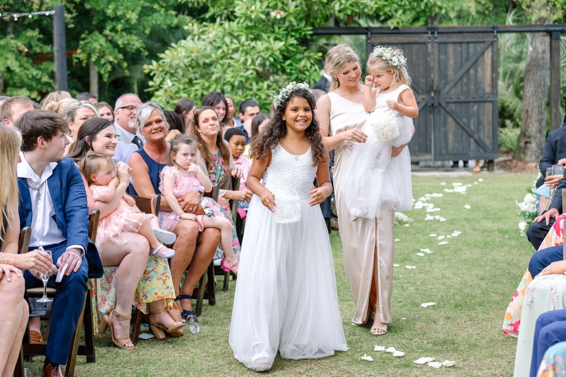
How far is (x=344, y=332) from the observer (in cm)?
492

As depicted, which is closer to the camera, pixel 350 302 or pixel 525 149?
pixel 350 302

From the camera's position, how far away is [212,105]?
7.59m

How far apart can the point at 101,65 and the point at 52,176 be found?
16.0m

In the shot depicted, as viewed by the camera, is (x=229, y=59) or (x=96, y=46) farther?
(x=96, y=46)

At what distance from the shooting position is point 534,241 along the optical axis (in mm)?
5699

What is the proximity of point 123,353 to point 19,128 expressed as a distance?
164 centimetres

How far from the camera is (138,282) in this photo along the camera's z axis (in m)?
4.88

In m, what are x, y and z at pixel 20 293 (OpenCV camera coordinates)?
(-1.33, 0.53, 3.57)

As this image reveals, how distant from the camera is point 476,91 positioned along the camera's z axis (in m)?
15.8

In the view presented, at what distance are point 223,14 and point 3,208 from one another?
34.2ft

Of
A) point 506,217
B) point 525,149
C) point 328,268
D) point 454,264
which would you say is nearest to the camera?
point 328,268

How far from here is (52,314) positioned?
3.98 meters

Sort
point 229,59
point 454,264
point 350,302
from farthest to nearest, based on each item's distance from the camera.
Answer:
point 229,59 > point 454,264 > point 350,302

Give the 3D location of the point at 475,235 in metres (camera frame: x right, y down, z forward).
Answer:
(2.40, 0.59, 8.80)

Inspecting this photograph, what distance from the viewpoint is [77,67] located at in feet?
71.8

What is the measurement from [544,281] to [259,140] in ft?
6.59

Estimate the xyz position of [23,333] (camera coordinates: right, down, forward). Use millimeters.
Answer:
(-1336, 749, 3623)

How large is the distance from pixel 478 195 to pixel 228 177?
682cm

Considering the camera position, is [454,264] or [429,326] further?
[454,264]

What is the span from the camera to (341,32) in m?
14.6

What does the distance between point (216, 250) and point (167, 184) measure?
0.76m

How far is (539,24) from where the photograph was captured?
1510 centimetres
